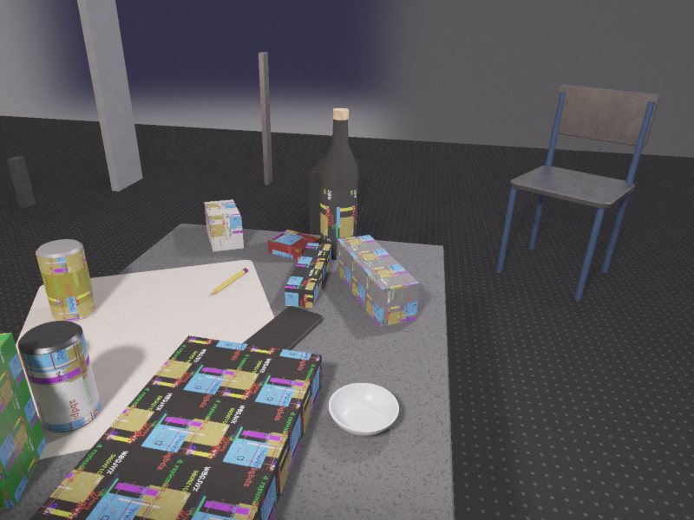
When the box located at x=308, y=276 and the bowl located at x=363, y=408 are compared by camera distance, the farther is the box.
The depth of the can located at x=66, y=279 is 78.5 centimetres.
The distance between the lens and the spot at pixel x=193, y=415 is 56.1 centimetres.
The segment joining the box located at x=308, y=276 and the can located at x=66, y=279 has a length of 38.8 centimetres.
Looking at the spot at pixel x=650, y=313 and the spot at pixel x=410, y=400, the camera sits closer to the spot at pixel x=410, y=400.
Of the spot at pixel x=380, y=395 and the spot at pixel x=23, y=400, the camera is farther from the spot at pixel x=380, y=395.
